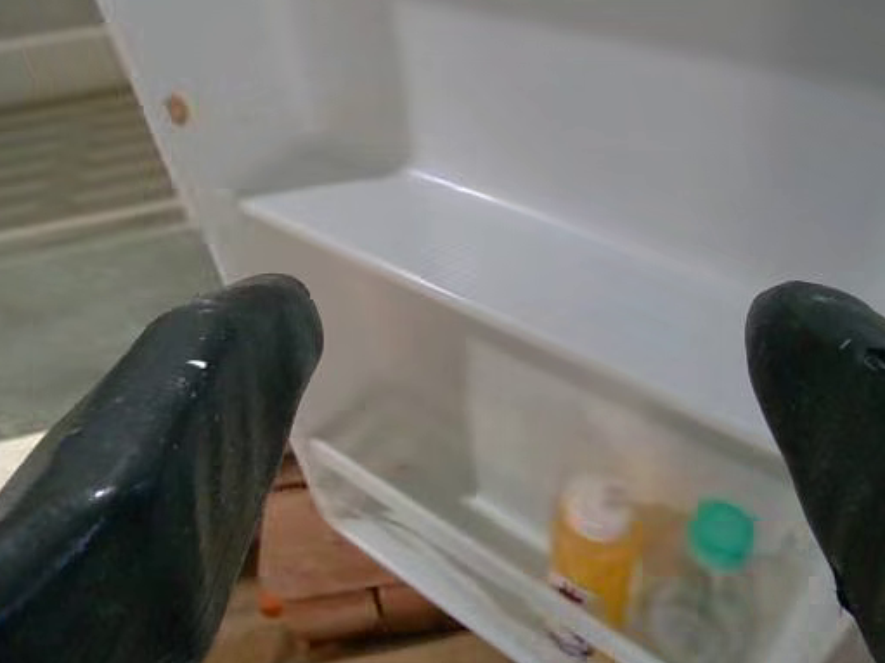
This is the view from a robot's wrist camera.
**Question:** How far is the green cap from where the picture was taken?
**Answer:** 36.8cm

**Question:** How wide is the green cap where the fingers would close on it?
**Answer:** 3.2cm

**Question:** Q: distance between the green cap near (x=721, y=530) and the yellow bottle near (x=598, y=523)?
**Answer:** 8.4cm

